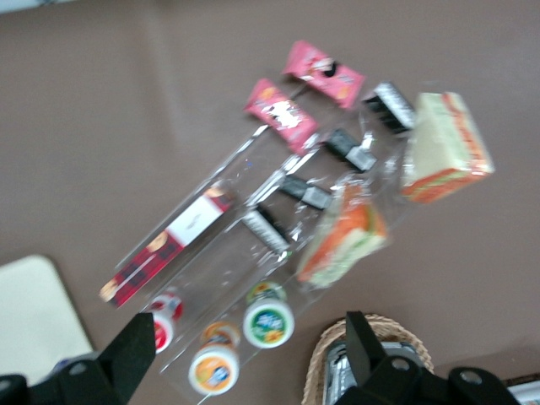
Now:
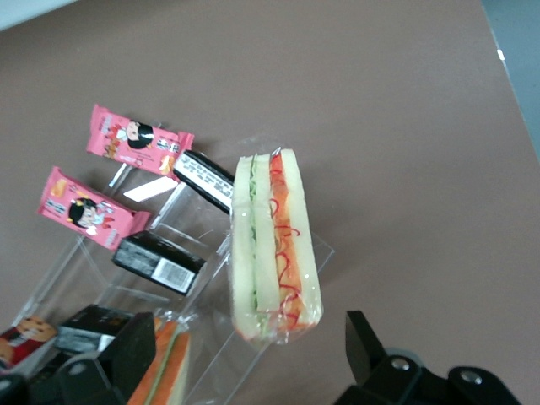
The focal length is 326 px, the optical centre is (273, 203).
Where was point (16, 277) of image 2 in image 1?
[201, 154]
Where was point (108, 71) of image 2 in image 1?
[297, 17]
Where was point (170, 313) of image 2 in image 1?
[357, 181]
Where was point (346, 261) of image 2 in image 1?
hidden
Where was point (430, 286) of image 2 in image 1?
[485, 220]
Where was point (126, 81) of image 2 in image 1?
[308, 28]
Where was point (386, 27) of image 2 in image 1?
[499, 28]
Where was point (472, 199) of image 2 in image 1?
[528, 165]
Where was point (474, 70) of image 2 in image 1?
out of view
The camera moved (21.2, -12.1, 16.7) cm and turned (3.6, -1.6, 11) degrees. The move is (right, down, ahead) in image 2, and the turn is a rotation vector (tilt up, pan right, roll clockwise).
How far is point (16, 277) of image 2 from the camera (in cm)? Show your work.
In image 1: (201, 154)
Lens distortion: small
Without the rotation = (201, 154) rotated by (-3.6, 1.6, -11) degrees = (205, 188)
Shift in x = 205 - 16 = 189 px
Pixels from centre = 205 - 273 = -68 px
Depth = (focal length * move right - pixels from centre * move ahead) / shift = (326 * 21.2 - (-68) * 16.7) / 189 = (6911.2 - (-1135.6)) / 189 = 8046.8 / 189 = 42.6 cm
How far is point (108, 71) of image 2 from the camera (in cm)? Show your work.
In image 1: (297, 17)
Lens distortion: small
Without the rotation = (297, 17) rotated by (-3.6, 1.6, -11) degrees = (272, 41)
Shift in x = 272 - 108 = 164 px
Pixels from centre = 272 - 273 = -1 px
Depth = (focal length * move right - pixels from centre * move ahead) / shift = (326 * 21.2 - (-1) * 16.7) / 164 = (6911.2 - (-16.7)) / 164 = 6927.9 / 164 = 42.2 cm
